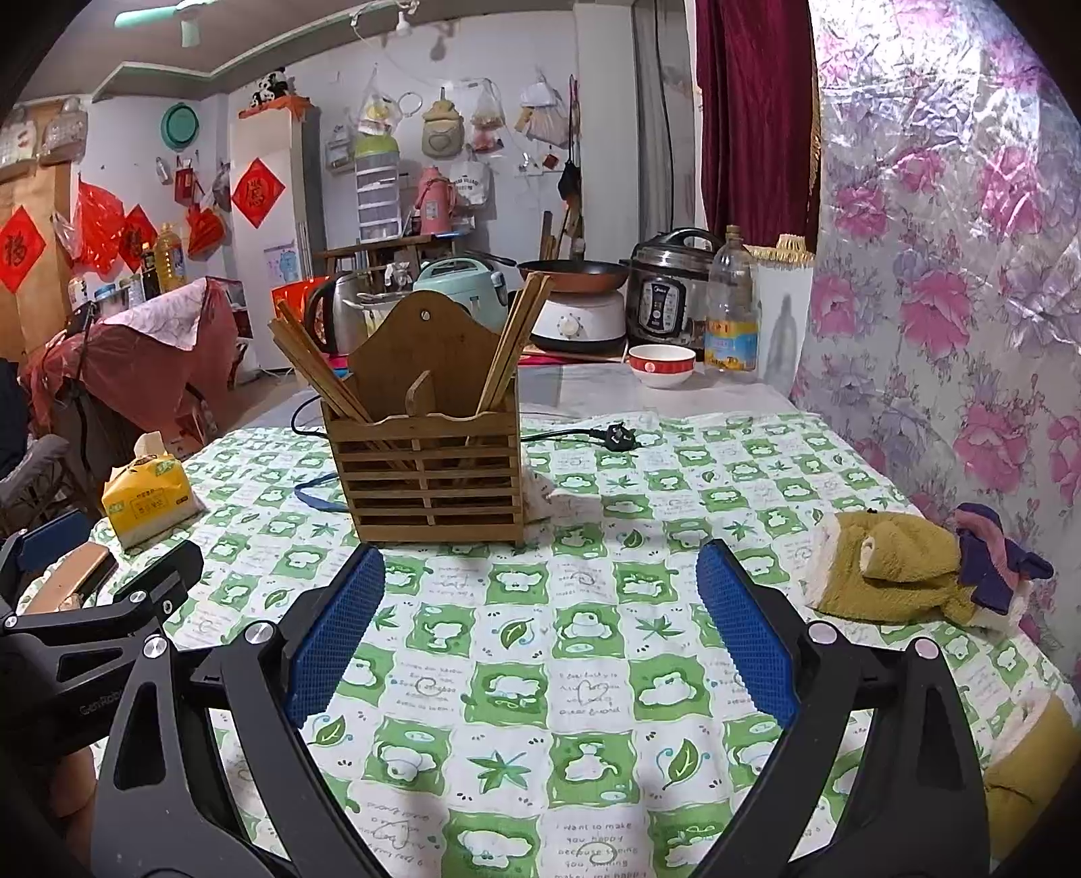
### Which object has the smaller footprint in reality, the slatted brown wooden utensil holder @ x=459, y=485 or the bowl @ x=655, y=364?
bowl

### How far should the slatted brown wooden utensil holder @ x=459, y=485 move left/right, up/down and forward/back, in the camera's frame, to reach where the bowl @ x=655, y=364 is? (Unit: cm) Use signs: + is right and down and forward.
(24.9, -15.3, 36.4)

